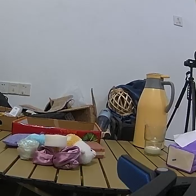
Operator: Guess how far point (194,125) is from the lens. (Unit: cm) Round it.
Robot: 121
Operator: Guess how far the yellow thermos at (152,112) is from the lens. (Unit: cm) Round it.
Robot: 83
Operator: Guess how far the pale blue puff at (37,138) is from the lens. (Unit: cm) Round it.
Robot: 58
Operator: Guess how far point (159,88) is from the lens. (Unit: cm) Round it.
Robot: 85
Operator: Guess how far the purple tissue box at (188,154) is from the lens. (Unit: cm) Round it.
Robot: 56
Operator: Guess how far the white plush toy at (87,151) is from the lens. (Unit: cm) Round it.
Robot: 56
